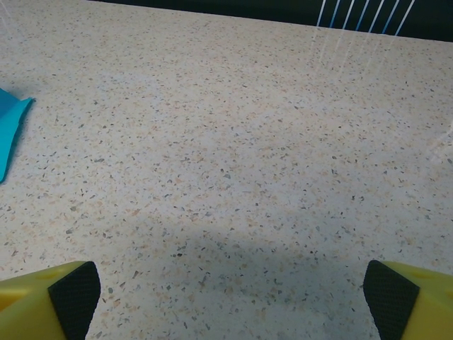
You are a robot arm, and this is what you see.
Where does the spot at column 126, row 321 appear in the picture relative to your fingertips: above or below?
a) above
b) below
b
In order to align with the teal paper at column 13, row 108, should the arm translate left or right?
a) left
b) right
a
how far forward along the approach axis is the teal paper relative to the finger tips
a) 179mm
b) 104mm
a
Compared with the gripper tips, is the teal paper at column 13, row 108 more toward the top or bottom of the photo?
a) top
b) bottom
a
